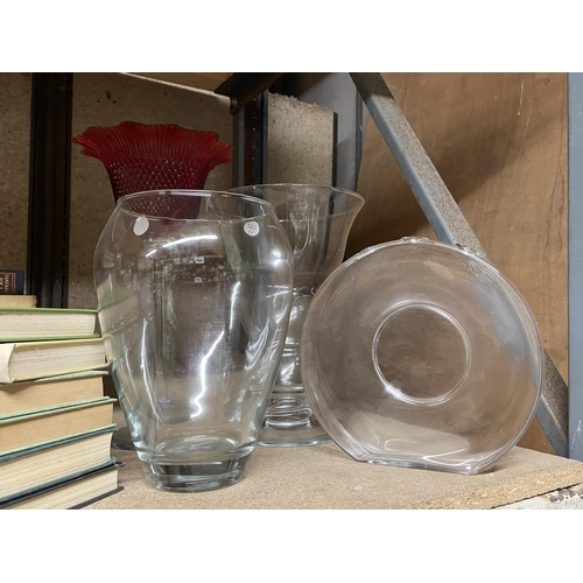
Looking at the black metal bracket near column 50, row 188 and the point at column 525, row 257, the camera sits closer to the point at column 525, row 257.
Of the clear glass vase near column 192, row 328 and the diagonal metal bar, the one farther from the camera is the diagonal metal bar.
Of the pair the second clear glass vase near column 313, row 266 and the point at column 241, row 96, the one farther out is the point at column 241, row 96.
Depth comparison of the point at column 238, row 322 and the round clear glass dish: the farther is the round clear glass dish.
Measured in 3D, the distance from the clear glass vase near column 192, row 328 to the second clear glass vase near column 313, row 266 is 9.8 inches.
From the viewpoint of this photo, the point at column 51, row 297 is 51.7 inches away.
